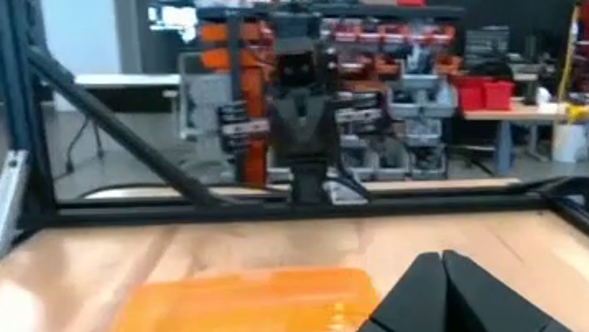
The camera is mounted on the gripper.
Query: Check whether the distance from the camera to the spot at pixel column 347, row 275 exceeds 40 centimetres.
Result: Yes.
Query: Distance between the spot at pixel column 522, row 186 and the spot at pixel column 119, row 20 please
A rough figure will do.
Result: 473 centimetres.
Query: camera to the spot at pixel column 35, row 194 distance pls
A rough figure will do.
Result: 76 centimetres.
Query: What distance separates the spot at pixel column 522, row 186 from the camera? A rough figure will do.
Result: 79 centimetres.
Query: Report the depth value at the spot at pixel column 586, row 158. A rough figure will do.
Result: 360 centimetres.
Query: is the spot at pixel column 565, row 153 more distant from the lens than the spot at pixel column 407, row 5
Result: Yes.
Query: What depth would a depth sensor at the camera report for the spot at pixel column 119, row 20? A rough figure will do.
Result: 496 centimetres.
